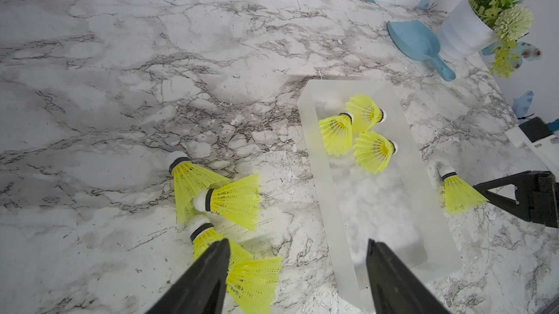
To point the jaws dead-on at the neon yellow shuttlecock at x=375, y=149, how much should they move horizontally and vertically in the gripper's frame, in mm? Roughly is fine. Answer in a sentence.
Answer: To line the gripper up with the neon yellow shuttlecock at x=375, y=149 in its own frame, it should move 129 mm to the right and 91 mm down.
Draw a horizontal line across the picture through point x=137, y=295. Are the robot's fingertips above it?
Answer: Yes.
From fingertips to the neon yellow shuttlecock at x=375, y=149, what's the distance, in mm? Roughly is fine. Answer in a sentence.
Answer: Measured from the fingertips, the neon yellow shuttlecock at x=375, y=149 is 280 mm away.
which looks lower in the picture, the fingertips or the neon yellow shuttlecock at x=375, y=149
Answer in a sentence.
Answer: The fingertips are lower in the picture.
